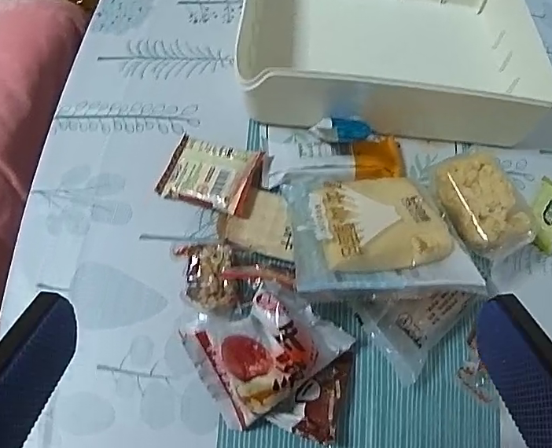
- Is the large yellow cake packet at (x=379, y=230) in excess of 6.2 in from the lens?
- Yes
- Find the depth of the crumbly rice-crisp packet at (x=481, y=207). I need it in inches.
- 14.9 in
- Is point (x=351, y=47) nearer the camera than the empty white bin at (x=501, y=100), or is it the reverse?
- The empty white bin at (x=501, y=100)
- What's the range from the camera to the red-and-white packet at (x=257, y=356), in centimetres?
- 32.7 cm
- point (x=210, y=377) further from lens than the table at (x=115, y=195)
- No
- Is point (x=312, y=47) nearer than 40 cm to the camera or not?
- No
